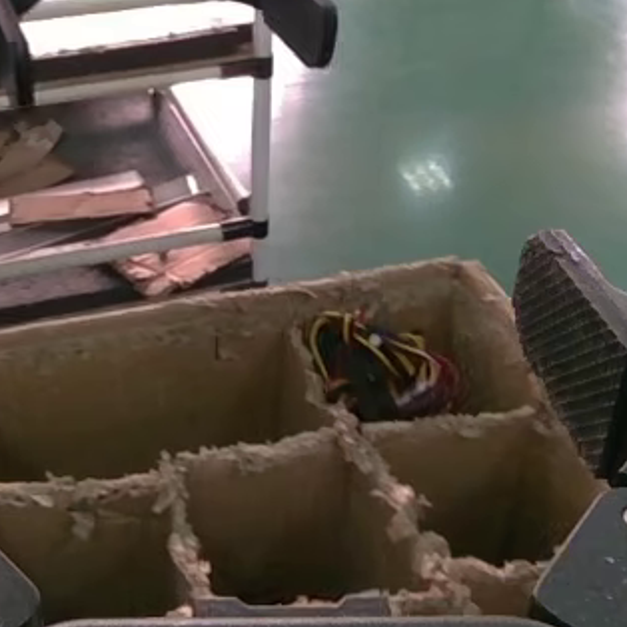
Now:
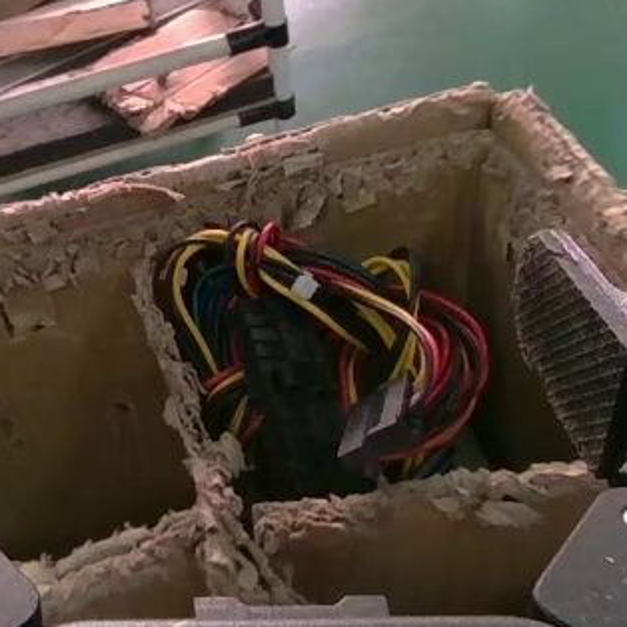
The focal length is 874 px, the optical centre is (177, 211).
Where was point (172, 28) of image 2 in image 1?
[169, 215]
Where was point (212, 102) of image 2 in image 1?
[204, 277]
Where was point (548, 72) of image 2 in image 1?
hidden
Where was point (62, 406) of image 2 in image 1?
[229, 409]
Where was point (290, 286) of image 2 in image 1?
[368, 341]
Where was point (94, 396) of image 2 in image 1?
[247, 404]
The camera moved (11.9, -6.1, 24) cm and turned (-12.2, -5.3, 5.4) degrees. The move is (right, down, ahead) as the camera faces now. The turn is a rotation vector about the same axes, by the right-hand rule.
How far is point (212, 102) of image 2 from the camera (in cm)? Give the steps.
In image 1: (204, 277)
Lens distortion: small
Without the rotation = (204, 277) rotated by (12.2, 5.3, -5.4) degrees = (283, 83)
Parallax in x = 283 - 212 = 71 px
Pixels from centre = 283 - 177 = 106 px
Depth = (focal length * move right - pixels from centre * move ahead) / parallax = (874 * 11.9 - 106 * 24) / 71 = (10400.6 - 2544) / 71 = 7856.6 / 71 = 110.7 cm
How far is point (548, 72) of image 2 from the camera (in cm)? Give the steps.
In image 1: hidden, so can't triangulate
Depth by eye: about 169.5 cm
